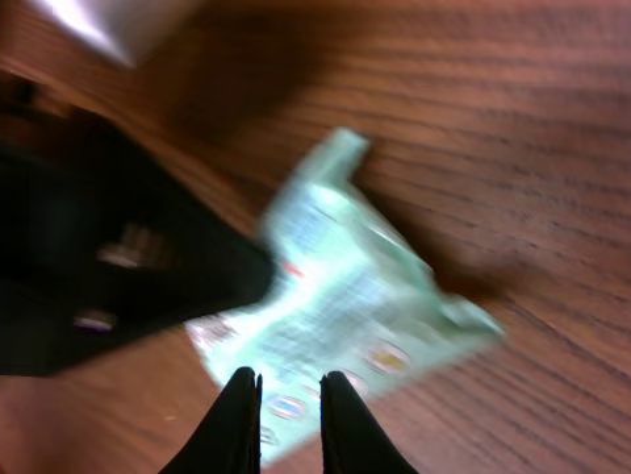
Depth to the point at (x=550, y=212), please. Approximately 0.13 m.
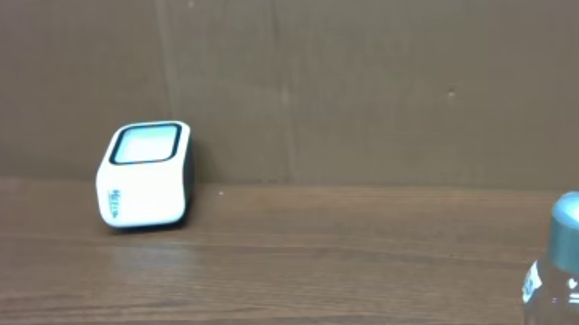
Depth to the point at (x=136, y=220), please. Approximately 0.55 m.
